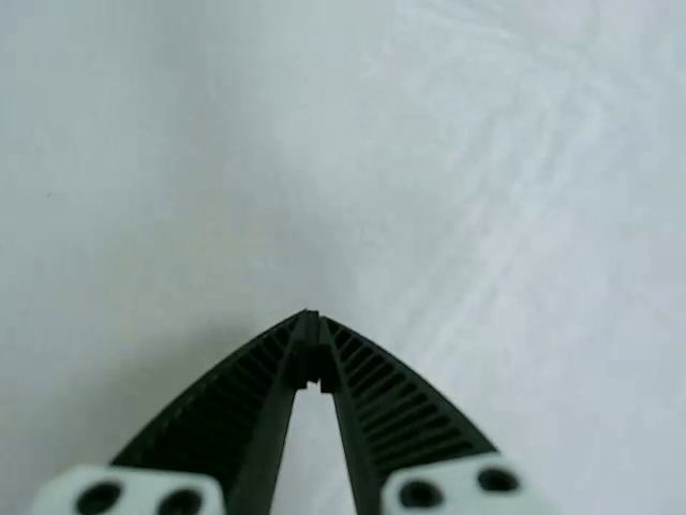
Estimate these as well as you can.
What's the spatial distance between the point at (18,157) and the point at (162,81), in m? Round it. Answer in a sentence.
A string stretched from the point at (18,157) to the point at (162,81) would measure 0.06 meters.

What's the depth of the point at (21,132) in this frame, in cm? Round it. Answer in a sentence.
From the viewpoint of this photo, the point at (21,132) is 18 centimeters away.

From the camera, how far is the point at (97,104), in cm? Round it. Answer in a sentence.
Looking through the camera, the point at (97,104) is about 18 centimeters away.

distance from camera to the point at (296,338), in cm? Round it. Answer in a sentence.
From the viewpoint of this photo, the point at (296,338) is 12 centimeters away.

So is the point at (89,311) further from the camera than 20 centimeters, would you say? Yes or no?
No

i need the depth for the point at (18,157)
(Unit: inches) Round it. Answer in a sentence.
The estimated depth of the point at (18,157) from the camera is 7 inches.

